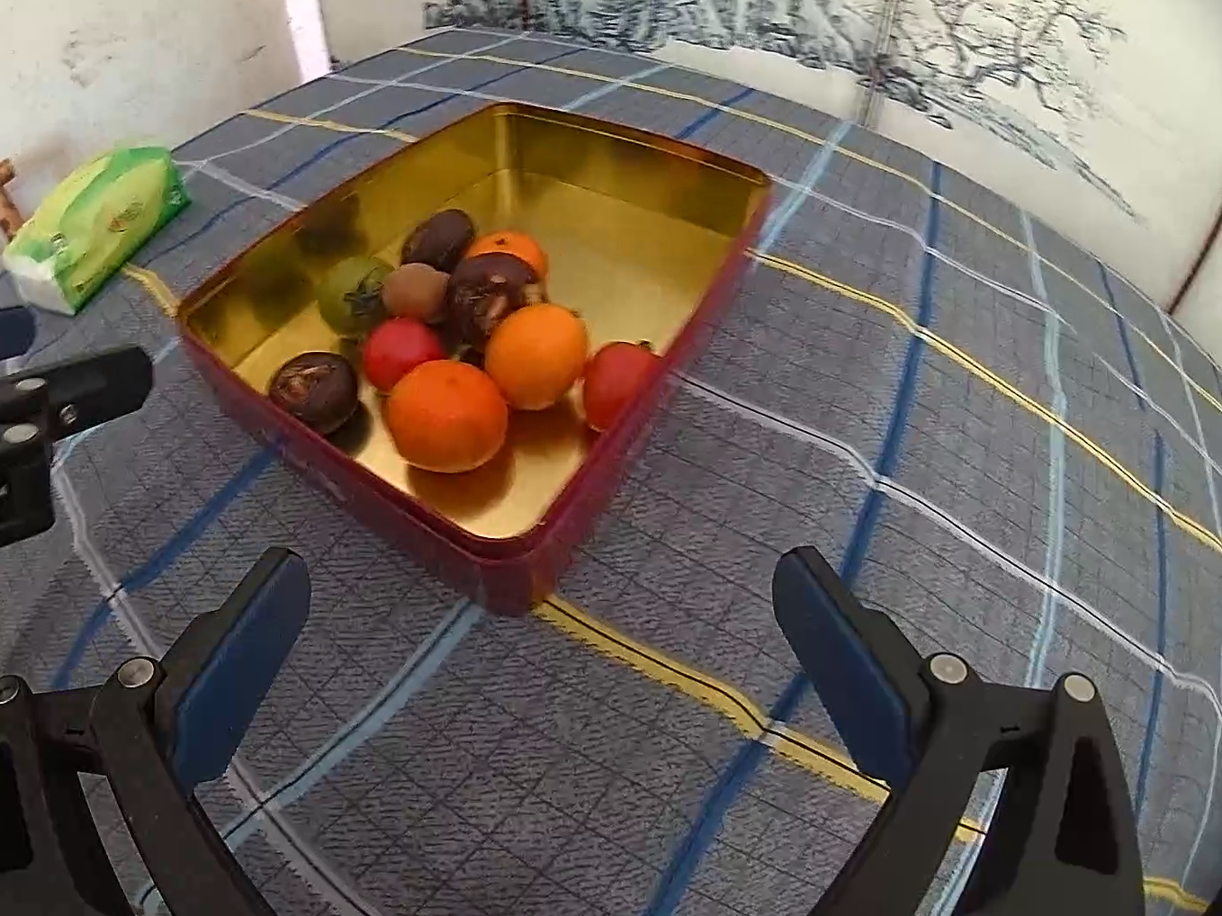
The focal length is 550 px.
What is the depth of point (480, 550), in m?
0.130
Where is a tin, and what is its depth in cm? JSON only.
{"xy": [384, 510], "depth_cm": 15.0}
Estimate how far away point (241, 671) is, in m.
0.070
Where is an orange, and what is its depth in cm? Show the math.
Position in the image: (447, 415)
Edges: (392, 441), (501, 393)
Apparent size = √((501 − 392)² + (441 − 393)²) = 119 px
Real size ≈ 4.0 cm
Depth = focal length × real size ÷ apparent size = 550 × 4.0 ÷ 119 = 18.5 cm
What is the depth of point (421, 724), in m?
0.138
